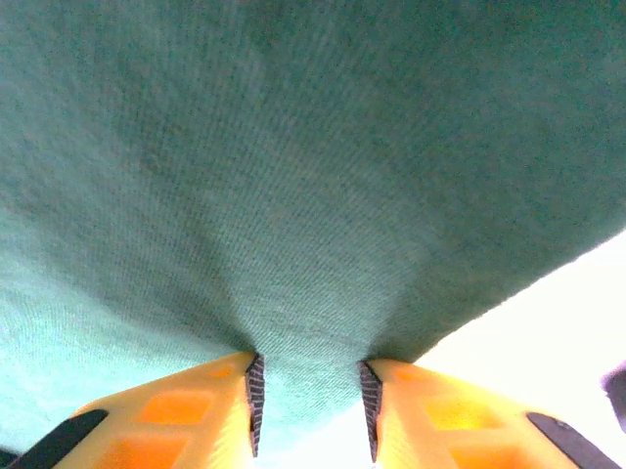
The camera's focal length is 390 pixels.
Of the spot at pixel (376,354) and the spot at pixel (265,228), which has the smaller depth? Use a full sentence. In the comparison between the spot at pixel (376,354) and the spot at pixel (265,228), the closer to the camera is the spot at pixel (265,228).
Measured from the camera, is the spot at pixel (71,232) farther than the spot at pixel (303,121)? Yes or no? yes
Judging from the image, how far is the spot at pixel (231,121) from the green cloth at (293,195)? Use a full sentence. The 3D distance between the spot at pixel (231,121) and the green cloth at (293,195) comes to 16 millimeters.
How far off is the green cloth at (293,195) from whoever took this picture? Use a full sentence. The green cloth at (293,195) sits 65 millimeters from the camera.
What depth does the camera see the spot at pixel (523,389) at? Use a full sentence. Measured from the camera, the spot at pixel (523,389) is 99 millimeters away.
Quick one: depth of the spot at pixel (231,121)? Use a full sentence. From the lens, the spot at pixel (231,121) is about 57 millimeters away.
